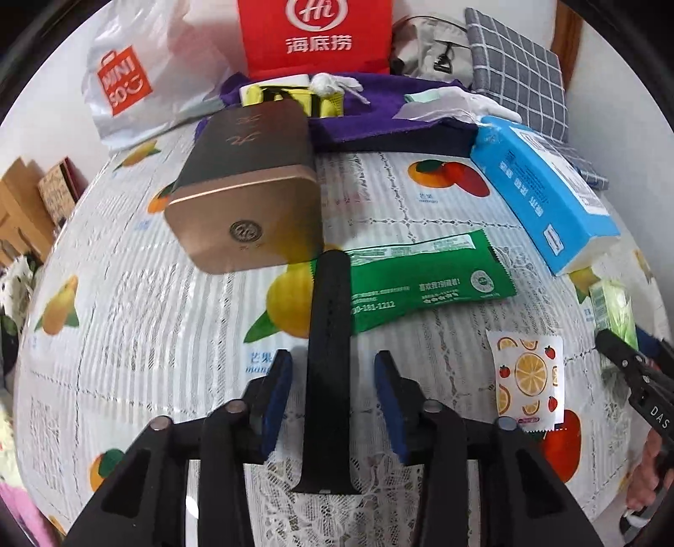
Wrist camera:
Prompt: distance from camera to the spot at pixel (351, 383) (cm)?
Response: 12 cm

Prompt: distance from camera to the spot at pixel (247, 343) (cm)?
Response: 13 cm

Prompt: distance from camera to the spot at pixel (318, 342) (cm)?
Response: 13 cm

